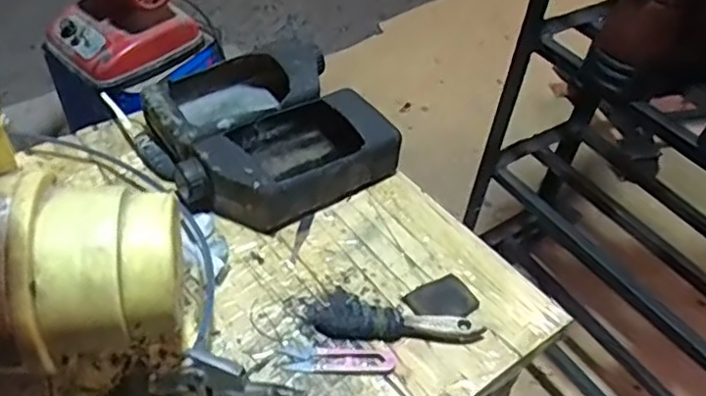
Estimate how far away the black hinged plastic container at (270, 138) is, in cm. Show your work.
Edge pixels: (180, 200), (374, 107)
Physical size across the view ≈ 24.5 cm
Size in the image = √((374 − 180)² + (200 − 107)²) = 215 px
Focal length ≈ 620 px
Depth = focal length × physical size ÷ size in the image = 620 × 24.5 ÷ 215 = 70.7 cm
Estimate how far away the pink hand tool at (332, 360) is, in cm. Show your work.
Edge pixels: (284, 365), (395, 367)
Physical size across the view ≈ 9.7 cm
Size in the image = √((395 − 284)² + (367 − 365)²) = 111 px
Depth = focal length × physical size ÷ size in the image = 620 × 9.7 ÷ 111 = 54.2 cm
